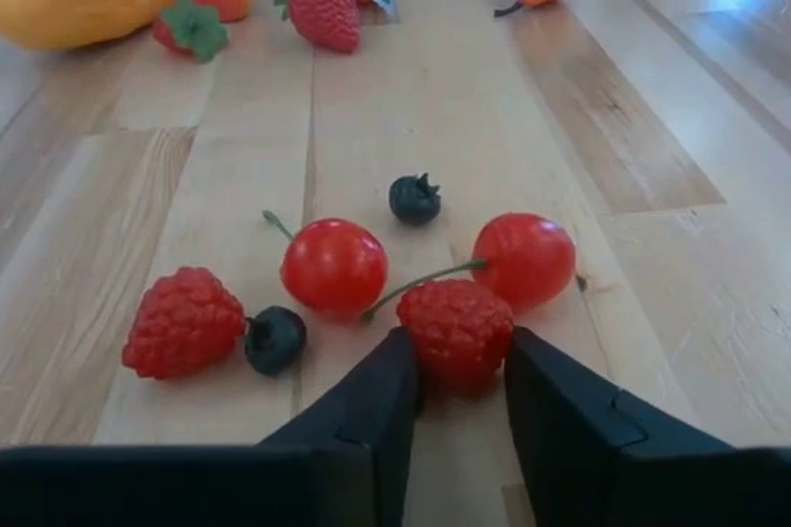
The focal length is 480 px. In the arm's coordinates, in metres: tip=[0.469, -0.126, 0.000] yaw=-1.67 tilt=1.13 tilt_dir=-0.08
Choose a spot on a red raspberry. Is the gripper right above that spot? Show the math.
Red raspberry: pixel (188, 327)
Spot straight below the gripper: (466, 350)
Error right in the picture ≈ -0.061 m
Error up in the picture ≈ 0.000 m
Picture right, in the arm's axes = (cos(yaw), sin(yaw)) = (cos(-1.67), sin(-1.67)) = (-0.099, -0.995)
Picture up, in the arm's axes = (-sin(yaw), cos(yaw)) = (0.995, -0.099)
Move = error right × picture right + error up × picture up = -0.061 × (-0.099, -0.995) + 0.000 × (0.995, -0.099) = (0.006, 0.061) m
New position = tip + move = (0.469, -0.126) + (0.006, 0.061) = (0.475, -0.065) m
Length of the move = √(0.006² + 0.061²) = 0.061 m
Lined up (within 0.02 m)? 0.061 ≥ 0.02, so no
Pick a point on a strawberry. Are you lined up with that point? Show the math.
Strawberry: pixel (188, 28)
Spot straight below the gripper: (466, 350)
Error right in the picture ≈ -0.117 m
Error up in the picture ≈ 0.163 m
Picture right, in the arm's axes = (cos(yaw), sin(yaw)) = (cos(-1.67), sin(-1.67)) = (-0.099, -0.995)
Picture up, in the arm's axes = (-sin(yaw), cos(yaw)) = (0.995, -0.099)
Move = error right × picture right + error up × picture up = -0.117 × (-0.099, -0.995) + 0.163 × (0.995, -0.099) = (0.174, 0.100) m
New position = tip + move = (0.469, -0.126) + (0.174, 0.100) = (0.643, -0.026) m
Length of the move = √(0.174² + 0.100²) = 0.201 m
Lined up (within 0.02 m)? 0.201 ≥ 0.02, so no
